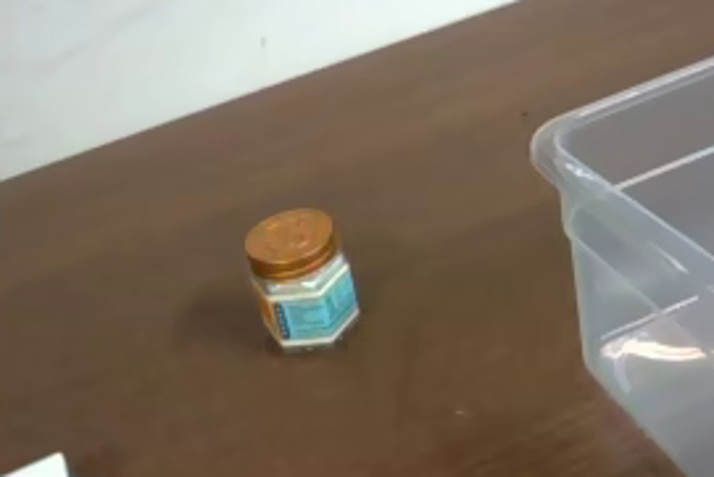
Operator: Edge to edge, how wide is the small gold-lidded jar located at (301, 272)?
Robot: roughly 3.9 cm
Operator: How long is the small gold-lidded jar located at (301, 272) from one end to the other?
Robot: roughly 6.0 cm
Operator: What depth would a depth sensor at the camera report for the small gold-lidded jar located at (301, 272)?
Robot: roughly 36.1 cm
